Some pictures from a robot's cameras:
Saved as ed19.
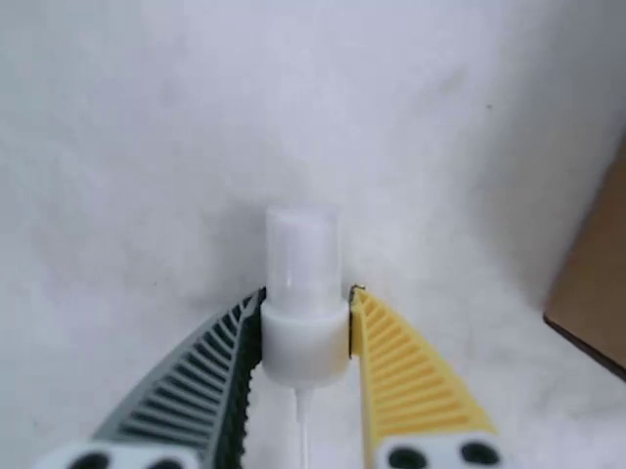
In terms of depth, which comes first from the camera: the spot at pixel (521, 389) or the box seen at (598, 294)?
the box seen at (598, 294)
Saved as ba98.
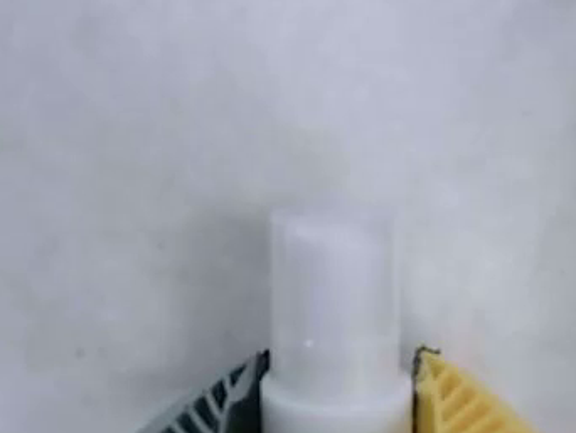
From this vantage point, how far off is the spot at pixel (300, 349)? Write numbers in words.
one hundred nine millimetres
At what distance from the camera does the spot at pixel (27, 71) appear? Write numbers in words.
one hundred twenty millimetres
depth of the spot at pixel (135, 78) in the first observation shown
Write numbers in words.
one hundred fourteen millimetres
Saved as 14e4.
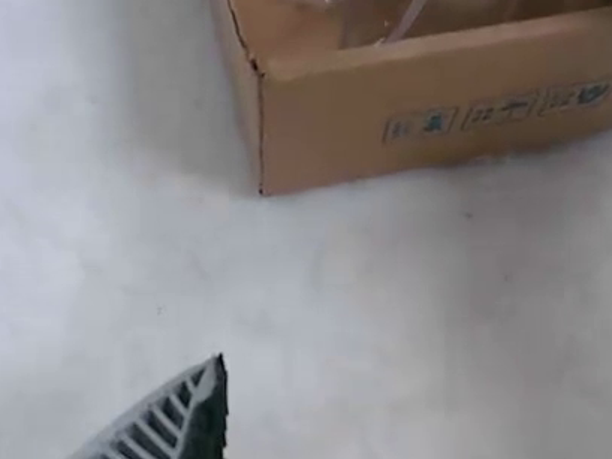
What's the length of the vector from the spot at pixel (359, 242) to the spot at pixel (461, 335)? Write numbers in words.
thirty-six millimetres
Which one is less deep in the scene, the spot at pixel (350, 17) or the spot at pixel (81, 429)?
the spot at pixel (81, 429)
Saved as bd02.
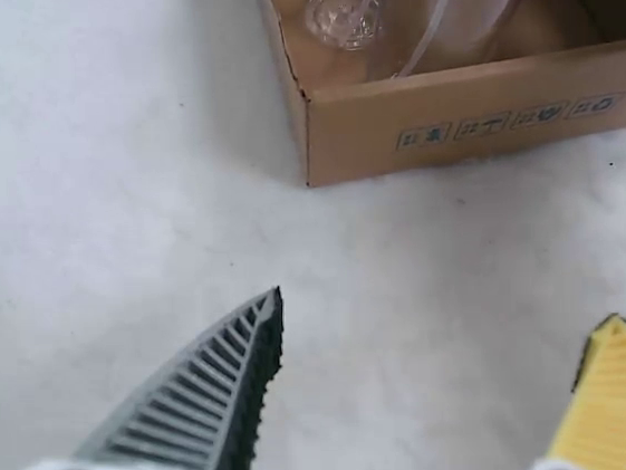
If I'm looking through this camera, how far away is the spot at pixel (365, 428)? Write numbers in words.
one hundred sixty-three millimetres
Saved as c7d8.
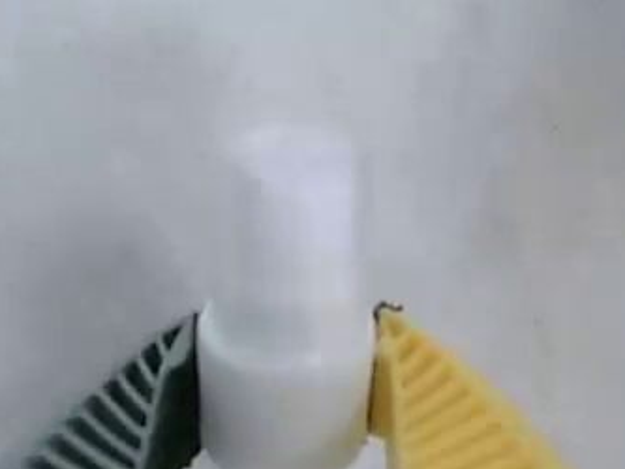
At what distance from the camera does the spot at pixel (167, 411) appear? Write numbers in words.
one hundred eight millimetres
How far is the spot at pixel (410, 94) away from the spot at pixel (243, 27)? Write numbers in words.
thirty millimetres
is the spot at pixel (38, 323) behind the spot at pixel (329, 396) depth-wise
yes
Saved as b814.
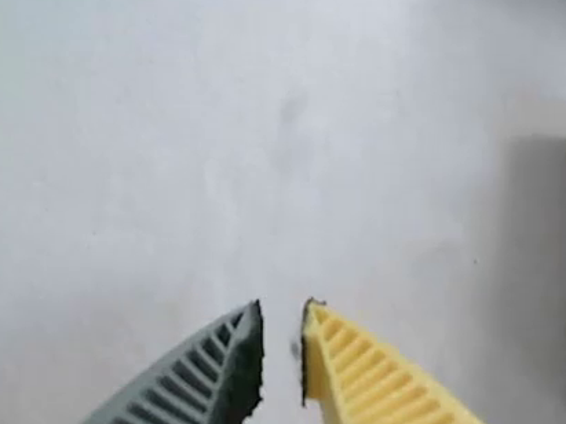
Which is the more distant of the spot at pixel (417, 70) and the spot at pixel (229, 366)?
the spot at pixel (417, 70)
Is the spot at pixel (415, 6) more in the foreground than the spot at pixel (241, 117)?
no
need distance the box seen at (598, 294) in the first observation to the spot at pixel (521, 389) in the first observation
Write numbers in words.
forty-two millimetres
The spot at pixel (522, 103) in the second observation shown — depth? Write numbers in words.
one hundred nineteen millimetres
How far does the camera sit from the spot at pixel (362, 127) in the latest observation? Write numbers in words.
two hundred fifty-nine millimetres
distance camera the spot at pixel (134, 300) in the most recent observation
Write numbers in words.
two hundred four millimetres
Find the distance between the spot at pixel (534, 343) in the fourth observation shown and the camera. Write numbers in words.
one hundred seventy-four millimetres
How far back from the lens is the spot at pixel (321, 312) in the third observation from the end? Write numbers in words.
one hundred seventy-six millimetres
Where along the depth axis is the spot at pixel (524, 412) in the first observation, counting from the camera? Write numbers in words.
one hundred forty-five millimetres
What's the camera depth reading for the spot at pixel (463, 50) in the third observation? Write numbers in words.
one hundred fifty millimetres
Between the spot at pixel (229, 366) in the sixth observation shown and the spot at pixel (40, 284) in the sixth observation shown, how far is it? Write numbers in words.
one hundred eleven millimetres
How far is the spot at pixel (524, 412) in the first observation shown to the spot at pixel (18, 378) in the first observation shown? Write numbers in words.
one hundred fifty-eight millimetres
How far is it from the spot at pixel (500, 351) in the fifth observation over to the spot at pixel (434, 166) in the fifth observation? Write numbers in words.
thirty-three millimetres
